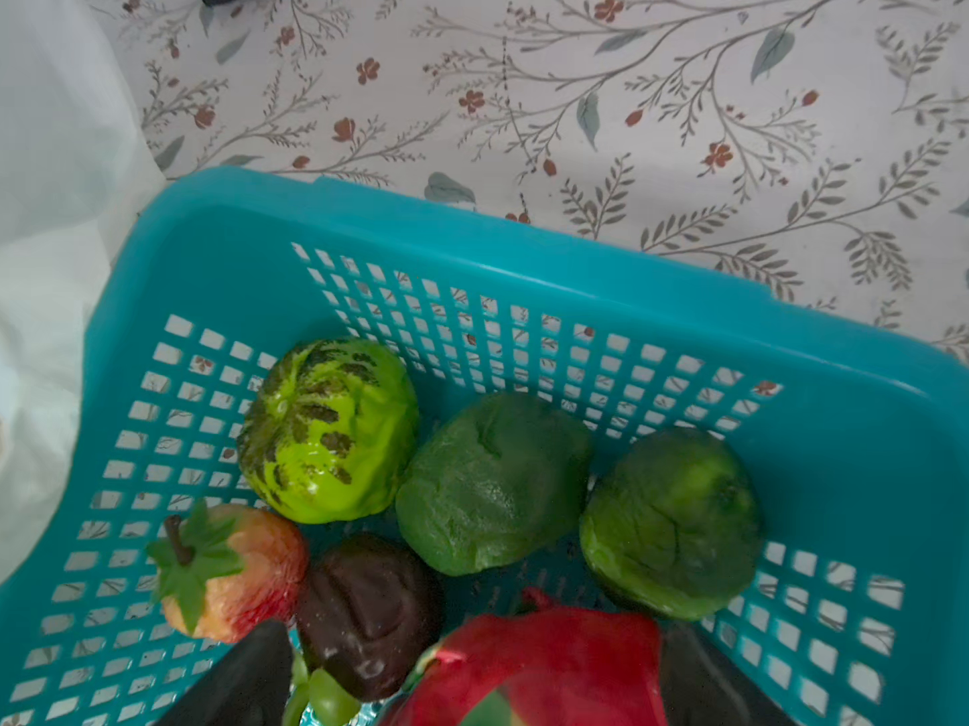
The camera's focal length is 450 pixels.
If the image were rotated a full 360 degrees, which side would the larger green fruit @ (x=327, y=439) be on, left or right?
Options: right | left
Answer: left
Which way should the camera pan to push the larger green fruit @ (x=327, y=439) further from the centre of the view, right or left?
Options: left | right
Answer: right
